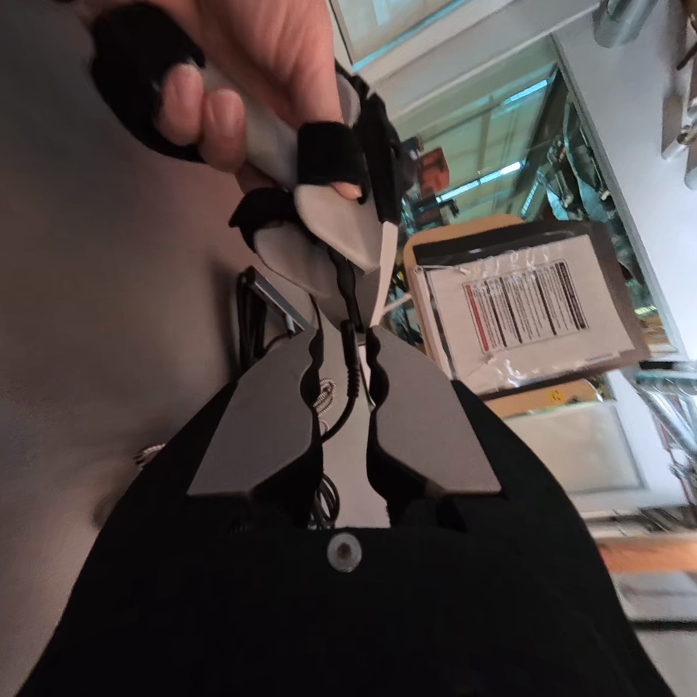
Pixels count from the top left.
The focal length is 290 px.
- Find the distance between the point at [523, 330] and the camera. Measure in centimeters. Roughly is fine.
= 49
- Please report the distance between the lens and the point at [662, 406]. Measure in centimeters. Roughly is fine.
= 276
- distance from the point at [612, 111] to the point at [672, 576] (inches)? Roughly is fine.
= 202
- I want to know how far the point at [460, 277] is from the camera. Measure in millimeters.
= 502
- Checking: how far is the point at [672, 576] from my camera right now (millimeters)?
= 3533
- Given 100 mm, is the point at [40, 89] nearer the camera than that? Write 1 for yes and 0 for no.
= 0
